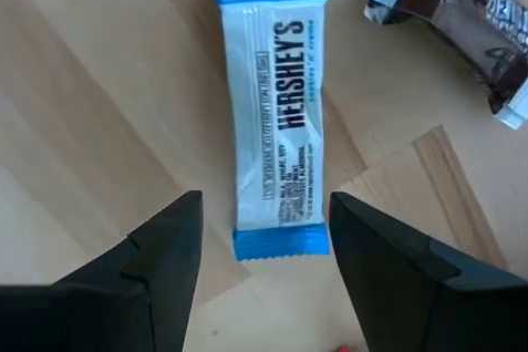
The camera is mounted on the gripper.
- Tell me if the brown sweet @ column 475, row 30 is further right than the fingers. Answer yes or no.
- Yes
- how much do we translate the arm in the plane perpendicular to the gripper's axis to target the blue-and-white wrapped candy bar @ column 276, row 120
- Left 0.0 inches / up 1.1 inches
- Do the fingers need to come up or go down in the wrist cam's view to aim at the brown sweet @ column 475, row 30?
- Up
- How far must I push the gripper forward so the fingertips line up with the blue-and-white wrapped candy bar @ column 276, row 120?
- 0.2 inches
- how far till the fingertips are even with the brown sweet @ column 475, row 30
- 0.4 inches
